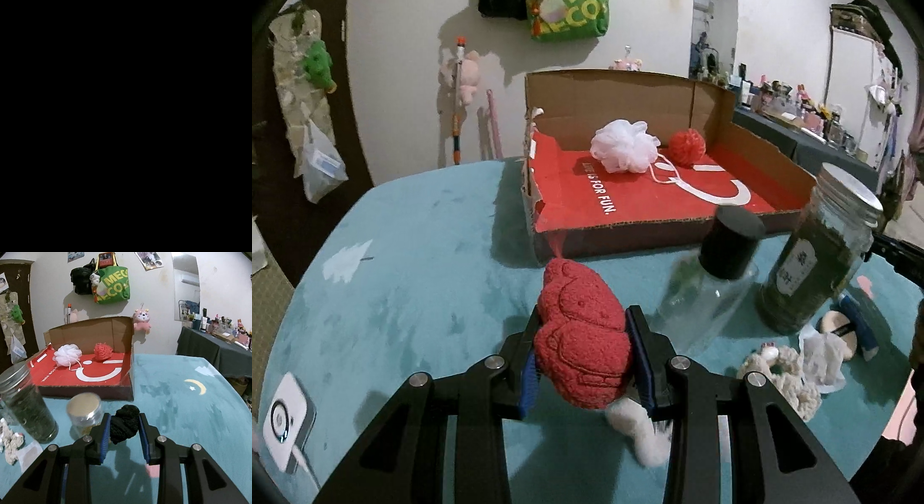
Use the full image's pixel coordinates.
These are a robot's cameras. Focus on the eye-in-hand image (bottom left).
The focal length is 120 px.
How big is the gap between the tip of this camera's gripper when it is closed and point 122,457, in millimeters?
63

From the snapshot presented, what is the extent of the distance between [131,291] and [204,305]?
2.624 feet

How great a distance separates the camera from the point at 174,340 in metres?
1.18

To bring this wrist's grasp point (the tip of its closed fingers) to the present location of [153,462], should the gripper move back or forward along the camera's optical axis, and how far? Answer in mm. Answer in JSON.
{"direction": "back", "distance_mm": 65}

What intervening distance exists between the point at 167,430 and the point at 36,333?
5.958 ft

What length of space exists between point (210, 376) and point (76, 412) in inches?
14.29

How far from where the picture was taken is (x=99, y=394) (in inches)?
8.82

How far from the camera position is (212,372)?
1.035 ft

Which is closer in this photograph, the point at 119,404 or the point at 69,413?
the point at 69,413

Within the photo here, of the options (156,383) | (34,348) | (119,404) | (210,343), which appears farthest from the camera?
(34,348)

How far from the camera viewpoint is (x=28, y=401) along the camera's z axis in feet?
0.37

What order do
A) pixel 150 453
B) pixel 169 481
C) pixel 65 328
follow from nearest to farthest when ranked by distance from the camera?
pixel 169 481
pixel 150 453
pixel 65 328

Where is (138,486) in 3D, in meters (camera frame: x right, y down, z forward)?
(0.016, 0.130, 0.098)

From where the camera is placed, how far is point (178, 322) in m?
1.06

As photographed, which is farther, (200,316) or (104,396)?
(200,316)

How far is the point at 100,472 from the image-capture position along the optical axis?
0.378ft

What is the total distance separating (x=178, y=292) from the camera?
34.84 inches

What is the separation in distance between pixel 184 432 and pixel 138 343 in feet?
3.85

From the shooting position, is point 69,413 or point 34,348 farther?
point 34,348

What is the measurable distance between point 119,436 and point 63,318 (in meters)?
1.46

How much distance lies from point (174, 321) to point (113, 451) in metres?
1.26

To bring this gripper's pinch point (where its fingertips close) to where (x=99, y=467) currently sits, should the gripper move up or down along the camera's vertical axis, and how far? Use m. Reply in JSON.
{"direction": "down", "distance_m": 0.071}

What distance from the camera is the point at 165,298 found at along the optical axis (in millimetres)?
945

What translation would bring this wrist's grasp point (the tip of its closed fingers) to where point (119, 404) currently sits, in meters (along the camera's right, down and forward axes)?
(-0.012, 0.006, 0.098)

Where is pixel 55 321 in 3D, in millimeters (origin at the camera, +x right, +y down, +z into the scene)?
(-843, -708, 1132)

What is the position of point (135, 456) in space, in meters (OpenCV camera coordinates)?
(0.014, 0.107, 0.135)

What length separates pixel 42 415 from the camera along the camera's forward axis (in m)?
0.13
